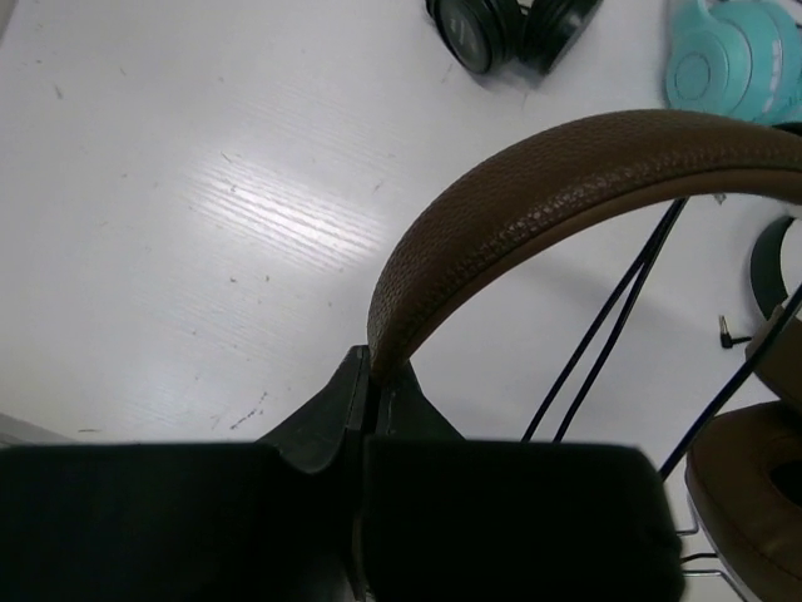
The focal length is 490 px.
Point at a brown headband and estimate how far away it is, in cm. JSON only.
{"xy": [592, 169], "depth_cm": 9.6}
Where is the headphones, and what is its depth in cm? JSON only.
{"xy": [485, 31], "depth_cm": 32.4}
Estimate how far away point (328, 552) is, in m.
0.06
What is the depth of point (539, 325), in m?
0.40
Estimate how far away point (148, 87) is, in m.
0.36
